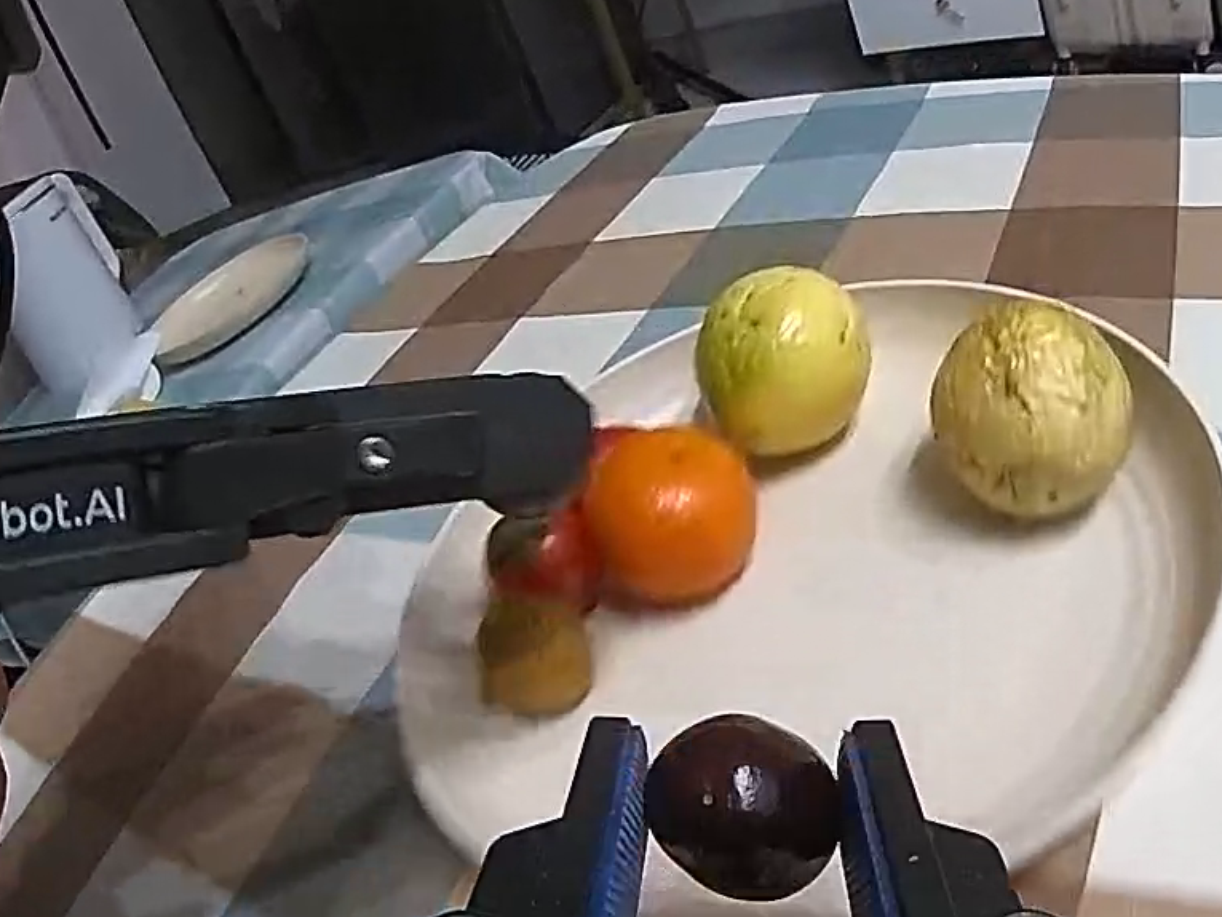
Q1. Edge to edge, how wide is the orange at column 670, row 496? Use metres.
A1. 0.04 m

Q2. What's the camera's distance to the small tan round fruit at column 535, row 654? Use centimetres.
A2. 21 cm

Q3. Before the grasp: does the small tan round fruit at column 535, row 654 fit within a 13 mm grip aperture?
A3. nope

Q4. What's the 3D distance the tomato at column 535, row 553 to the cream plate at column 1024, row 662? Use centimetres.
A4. 11 cm

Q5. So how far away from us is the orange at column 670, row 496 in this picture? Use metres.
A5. 0.22 m

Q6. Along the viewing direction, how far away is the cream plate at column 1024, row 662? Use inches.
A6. 8 in

